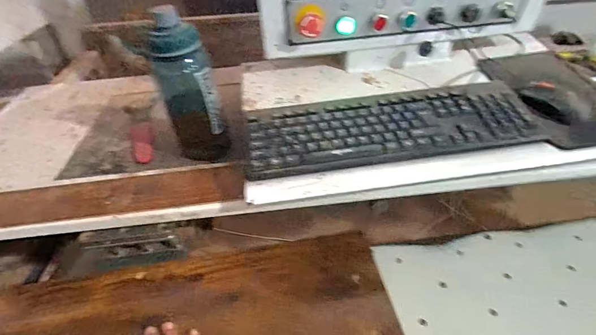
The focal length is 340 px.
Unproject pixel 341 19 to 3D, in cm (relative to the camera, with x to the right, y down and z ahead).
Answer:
(7.2, -24.4, 55.6)

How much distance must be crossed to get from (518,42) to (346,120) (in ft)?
1.36

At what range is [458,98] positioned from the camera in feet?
1.73

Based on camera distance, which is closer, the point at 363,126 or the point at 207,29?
the point at 363,126

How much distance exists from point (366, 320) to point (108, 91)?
2.507 feet

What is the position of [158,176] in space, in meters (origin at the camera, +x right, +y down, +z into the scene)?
(-0.224, 0.015, 0.539)

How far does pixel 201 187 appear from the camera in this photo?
522 millimetres

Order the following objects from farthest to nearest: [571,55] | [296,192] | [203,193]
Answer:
[571,55] → [203,193] → [296,192]

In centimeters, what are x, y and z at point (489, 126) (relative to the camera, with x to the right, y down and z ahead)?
(27.5, -5.9, 48.3)

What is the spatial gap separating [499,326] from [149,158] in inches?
23.41

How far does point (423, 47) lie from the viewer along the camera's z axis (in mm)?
597

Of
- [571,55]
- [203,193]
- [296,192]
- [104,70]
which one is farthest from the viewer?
[104,70]

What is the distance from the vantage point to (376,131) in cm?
48.5

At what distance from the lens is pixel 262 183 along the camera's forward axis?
0.46 metres

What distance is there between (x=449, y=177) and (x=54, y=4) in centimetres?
112.6

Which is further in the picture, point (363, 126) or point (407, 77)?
point (407, 77)

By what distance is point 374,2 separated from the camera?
54.3cm

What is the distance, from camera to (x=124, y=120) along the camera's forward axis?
0.69m

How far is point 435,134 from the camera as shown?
0.48 m

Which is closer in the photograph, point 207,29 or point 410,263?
point 410,263

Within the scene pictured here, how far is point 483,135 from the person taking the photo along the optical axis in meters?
0.47

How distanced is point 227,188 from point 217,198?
0.02 meters

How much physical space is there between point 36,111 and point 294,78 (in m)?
0.58
